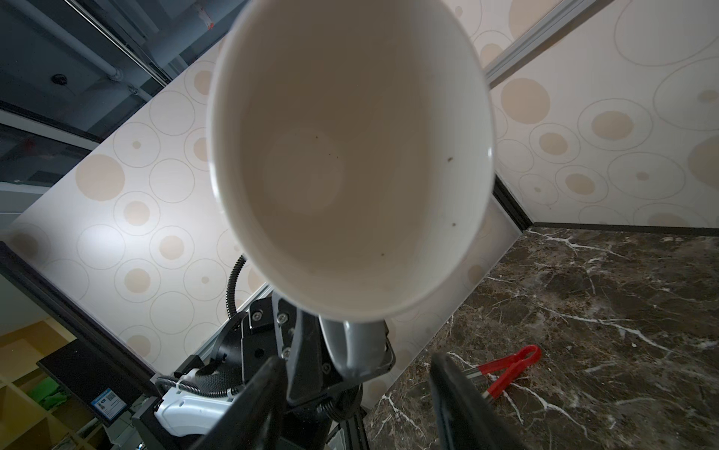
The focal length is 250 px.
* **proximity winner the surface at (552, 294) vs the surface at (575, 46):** The surface at (575, 46)
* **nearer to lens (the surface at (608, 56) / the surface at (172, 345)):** The surface at (608, 56)
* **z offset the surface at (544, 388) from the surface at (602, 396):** 6.0cm
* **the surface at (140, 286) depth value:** 63.3cm
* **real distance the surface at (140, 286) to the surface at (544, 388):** 89.6cm
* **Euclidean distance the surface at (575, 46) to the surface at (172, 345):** 104.2cm
